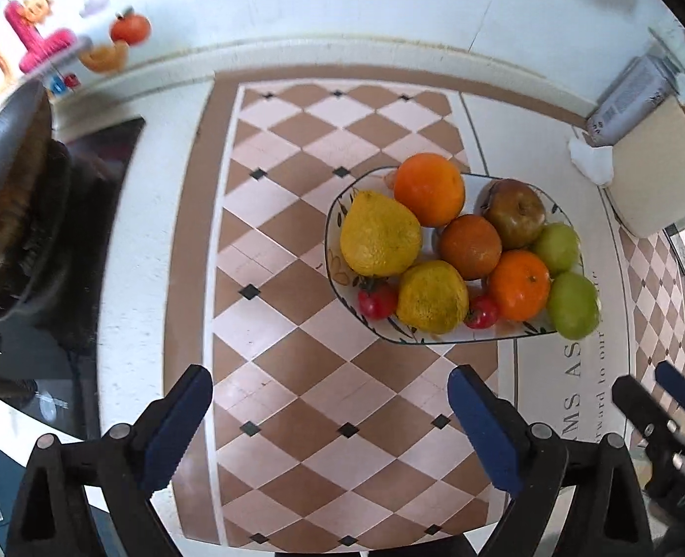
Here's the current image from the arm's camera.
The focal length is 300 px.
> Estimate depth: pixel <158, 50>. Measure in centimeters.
Pixel <158, 50> sits about 25.9 centimeters away.
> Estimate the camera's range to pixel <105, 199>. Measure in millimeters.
266 millimeters.
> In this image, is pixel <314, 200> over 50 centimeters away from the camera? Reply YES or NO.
NO
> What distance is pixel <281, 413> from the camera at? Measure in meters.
I'd say 0.234 meters.
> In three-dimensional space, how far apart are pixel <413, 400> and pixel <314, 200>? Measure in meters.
Around 0.205 meters, point to point.
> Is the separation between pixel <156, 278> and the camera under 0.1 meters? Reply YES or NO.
NO
